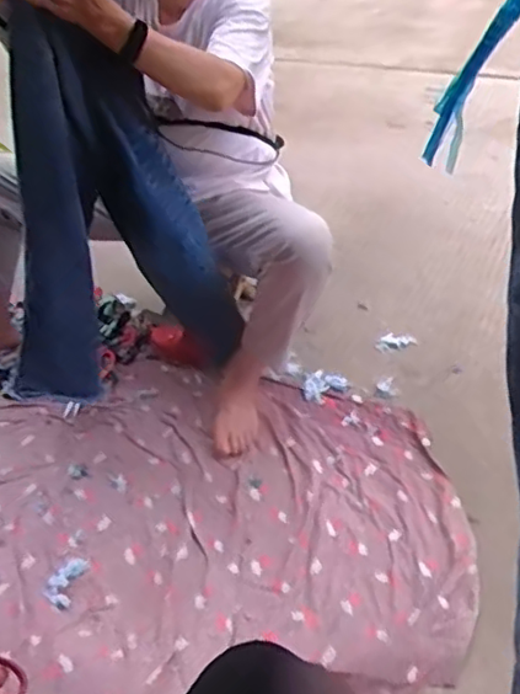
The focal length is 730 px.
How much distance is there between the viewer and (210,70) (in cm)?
119.6

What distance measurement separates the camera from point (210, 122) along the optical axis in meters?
1.43

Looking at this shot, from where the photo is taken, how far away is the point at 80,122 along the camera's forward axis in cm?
116.0

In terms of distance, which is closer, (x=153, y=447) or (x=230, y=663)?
(x=230, y=663)

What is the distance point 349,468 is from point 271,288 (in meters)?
0.37

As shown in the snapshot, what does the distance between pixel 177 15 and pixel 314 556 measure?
99.9cm

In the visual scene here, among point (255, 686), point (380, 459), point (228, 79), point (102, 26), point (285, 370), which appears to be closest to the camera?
point (255, 686)

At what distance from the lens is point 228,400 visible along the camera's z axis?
4.950 feet

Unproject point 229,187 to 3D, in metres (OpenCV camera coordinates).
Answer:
(-0.062, -0.320, 1.449)

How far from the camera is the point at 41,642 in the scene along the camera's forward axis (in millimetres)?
1061

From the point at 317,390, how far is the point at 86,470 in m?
0.50

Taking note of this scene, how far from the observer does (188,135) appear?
4.674ft

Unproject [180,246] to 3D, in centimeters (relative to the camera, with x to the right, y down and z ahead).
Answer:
(-15.2, -19.2, 138.5)

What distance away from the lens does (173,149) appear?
1.31 metres

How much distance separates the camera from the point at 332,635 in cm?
113.8

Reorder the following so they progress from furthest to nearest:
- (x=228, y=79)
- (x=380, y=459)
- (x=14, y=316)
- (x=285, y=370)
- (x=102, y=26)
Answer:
(x=14, y=316) > (x=285, y=370) > (x=380, y=459) > (x=228, y=79) > (x=102, y=26)

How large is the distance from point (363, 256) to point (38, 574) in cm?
120.3

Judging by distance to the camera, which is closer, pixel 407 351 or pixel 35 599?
pixel 35 599

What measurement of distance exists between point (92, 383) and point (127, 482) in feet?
0.91

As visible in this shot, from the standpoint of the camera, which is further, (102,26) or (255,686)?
(102,26)

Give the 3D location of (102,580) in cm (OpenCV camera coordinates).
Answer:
(-26.2, 38.7, 123.6)

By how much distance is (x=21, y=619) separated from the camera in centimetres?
111.9

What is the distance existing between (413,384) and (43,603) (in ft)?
2.85
